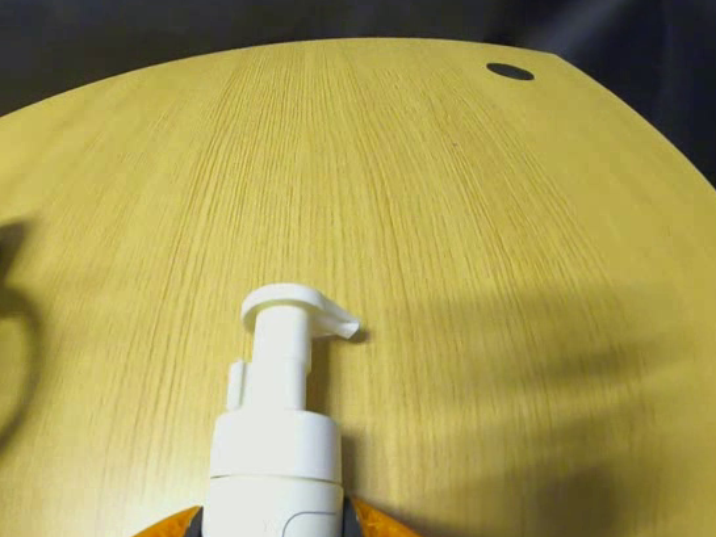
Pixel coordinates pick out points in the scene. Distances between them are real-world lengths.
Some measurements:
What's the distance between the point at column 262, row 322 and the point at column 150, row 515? Around 10.7 cm
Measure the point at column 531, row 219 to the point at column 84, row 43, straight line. Around 65.6 cm
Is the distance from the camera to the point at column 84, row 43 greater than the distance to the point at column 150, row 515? Yes
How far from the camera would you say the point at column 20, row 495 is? Around 12.7 cm
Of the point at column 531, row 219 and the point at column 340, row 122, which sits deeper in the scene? The point at column 340, row 122
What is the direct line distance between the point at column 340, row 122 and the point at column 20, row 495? Around 36.3 cm
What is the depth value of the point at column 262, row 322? Around 15.5 cm
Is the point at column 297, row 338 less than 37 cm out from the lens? Yes
